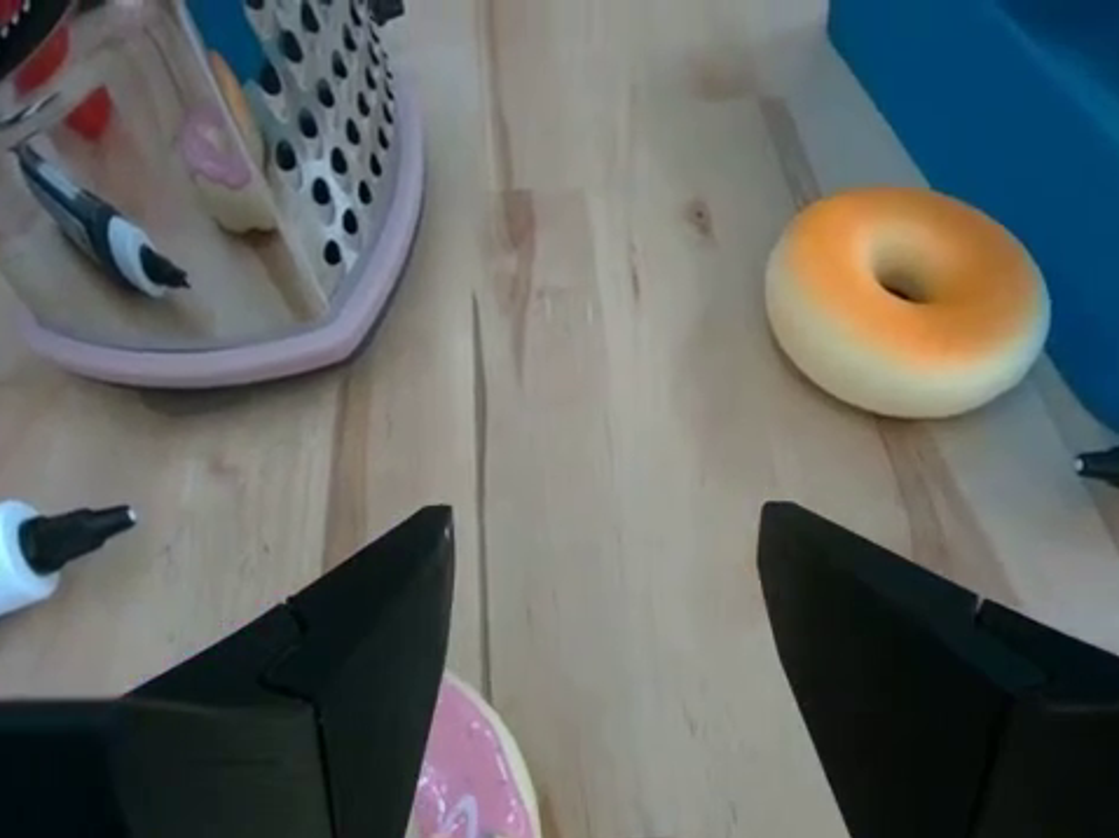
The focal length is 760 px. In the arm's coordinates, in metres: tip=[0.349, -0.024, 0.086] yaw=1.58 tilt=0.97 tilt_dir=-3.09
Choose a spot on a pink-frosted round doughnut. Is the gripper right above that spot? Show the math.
Pink-frosted round doughnut: at (462, 785)
Spot straight below the gripper: (619, 713)
Error right in the image ≈ -0.034 m
Error up in the image ≈ -0.020 m
Image right, in the arm's axes = (cos(yaw), sin(yaw)) = (cos(1.58), sin(1.58)) = (-0.009, 1.000)
Image up, in the arm's axes = (-sin(yaw), cos(yaw)) = (-1.000, -0.009)
Move = error right × image right + error up × image up = -0.034 × (-0.009, 1.000) + (-0.020) × (-1.000, -0.009) = (0.020, -0.034) m
Goal = tip + move = (0.349, -0.024) + (0.020, -0.034) = (0.369, -0.058) m
Length of the move = √(0.020² + (-0.034)²) = 0.039 m
Lined up (within 0.02 m)? 0.039 ≥ 0.02, so no
